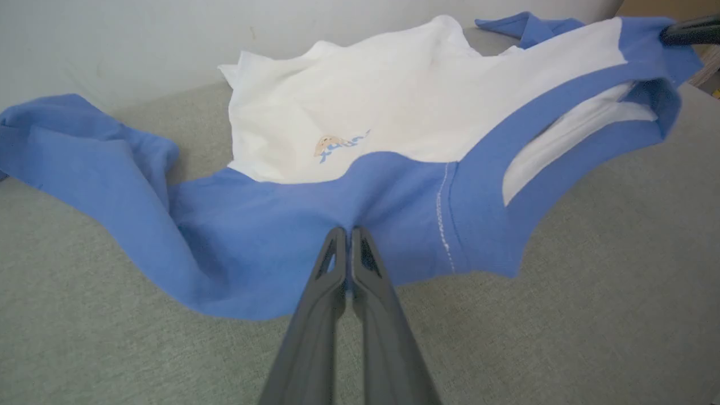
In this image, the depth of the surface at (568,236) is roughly 20 cm.
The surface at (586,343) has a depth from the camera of 17 cm.
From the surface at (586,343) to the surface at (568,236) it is 7 cm.
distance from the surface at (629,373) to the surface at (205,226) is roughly 27 cm
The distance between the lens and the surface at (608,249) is 20 cm.
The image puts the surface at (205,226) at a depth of 17 cm.
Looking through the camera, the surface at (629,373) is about 16 cm away.
